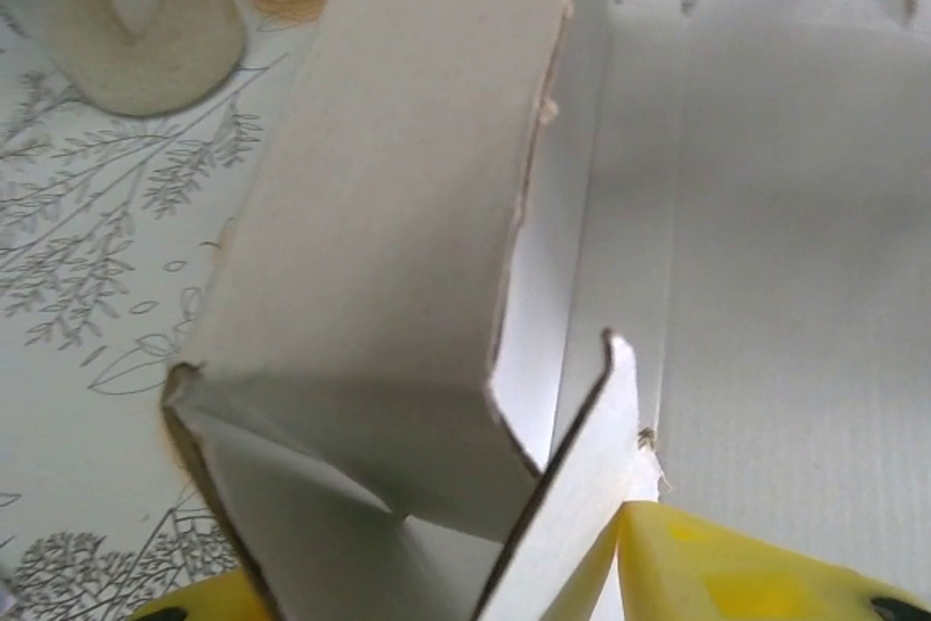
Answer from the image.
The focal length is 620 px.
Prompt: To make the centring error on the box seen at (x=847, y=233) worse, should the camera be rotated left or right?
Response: left

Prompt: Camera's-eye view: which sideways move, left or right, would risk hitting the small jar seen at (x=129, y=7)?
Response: left

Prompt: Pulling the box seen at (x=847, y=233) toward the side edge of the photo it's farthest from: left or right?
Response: left

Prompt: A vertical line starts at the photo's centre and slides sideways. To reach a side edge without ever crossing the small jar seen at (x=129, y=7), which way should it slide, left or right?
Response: right

